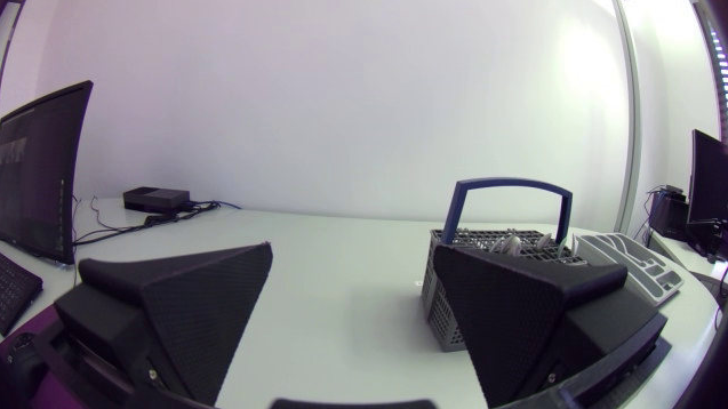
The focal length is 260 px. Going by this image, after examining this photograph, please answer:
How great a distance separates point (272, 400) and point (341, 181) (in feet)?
2.148

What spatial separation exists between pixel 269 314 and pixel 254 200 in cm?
53.7

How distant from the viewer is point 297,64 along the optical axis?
0.685 m

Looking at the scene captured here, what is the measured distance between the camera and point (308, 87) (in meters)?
0.707

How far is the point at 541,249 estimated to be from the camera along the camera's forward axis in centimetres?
30.1

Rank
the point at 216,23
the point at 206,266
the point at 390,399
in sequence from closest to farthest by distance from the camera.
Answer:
1. the point at 206,266
2. the point at 390,399
3. the point at 216,23

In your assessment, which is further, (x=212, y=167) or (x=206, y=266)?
(x=212, y=167)

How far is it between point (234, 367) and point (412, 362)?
0.675 feet

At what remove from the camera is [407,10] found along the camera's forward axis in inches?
25.45

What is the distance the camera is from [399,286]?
444mm

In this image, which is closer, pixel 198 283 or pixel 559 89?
pixel 198 283

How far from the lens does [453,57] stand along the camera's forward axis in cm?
69.7

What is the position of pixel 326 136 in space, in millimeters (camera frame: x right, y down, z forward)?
(-112, -203, 751)

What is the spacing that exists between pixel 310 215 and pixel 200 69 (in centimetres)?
63.4

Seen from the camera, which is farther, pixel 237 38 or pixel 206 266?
pixel 237 38

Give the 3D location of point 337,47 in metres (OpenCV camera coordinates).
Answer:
(-0.076, -0.473, 0.677)

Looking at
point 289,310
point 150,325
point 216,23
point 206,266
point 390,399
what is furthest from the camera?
point 216,23

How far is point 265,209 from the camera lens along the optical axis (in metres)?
0.800

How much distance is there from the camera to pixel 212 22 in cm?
61.1

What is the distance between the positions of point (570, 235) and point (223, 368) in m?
1.021

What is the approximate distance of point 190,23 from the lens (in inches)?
23.57

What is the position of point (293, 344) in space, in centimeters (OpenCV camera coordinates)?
(-8.6, 17.7, 28.2)

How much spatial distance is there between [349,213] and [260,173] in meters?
0.311
